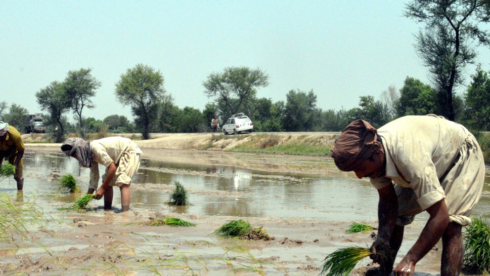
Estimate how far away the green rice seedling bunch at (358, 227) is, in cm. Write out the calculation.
Edges: (345, 231), (375, 228)
Physical size ≈ 38.9 cm
Apparent size = √((375 − 345)² + (231 − 228)²) = 30 px
Focal length ≈ 550 px
Depth = focal length × physical size / apparent size = 550 × 38.9 / 30 = 713.2 cm
